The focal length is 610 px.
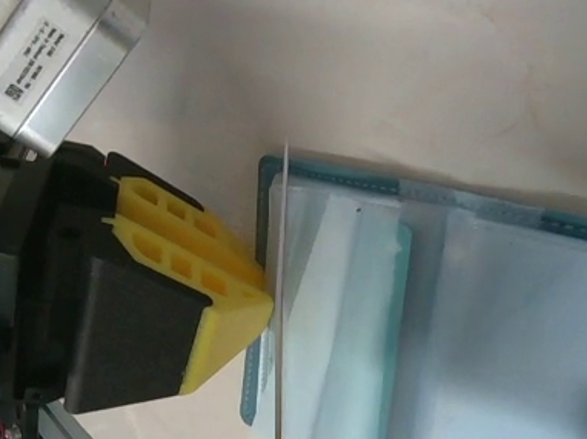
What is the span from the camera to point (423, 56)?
0.549ft

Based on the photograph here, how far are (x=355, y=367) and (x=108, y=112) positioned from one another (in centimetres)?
17.9

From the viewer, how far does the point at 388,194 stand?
176 mm

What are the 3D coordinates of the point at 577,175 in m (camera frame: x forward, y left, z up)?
(0.142, -0.065, 0.010)

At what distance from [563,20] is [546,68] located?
0.035 ft

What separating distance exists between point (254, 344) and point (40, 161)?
0.101m

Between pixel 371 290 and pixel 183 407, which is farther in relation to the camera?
pixel 183 407

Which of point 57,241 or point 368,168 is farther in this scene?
point 368,168

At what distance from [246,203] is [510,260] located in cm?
10.3

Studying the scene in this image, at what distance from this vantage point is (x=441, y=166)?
167 millimetres

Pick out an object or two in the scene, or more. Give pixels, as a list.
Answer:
- thin flat card (280, 335)

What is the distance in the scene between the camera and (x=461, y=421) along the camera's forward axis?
16.8 cm

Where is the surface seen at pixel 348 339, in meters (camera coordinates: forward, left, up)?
(0.186, -0.017, -0.037)

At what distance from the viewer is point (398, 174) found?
0.177 m

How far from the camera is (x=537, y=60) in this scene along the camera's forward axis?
0.146 meters

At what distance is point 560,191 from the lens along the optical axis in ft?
0.476

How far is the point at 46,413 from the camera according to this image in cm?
39.1
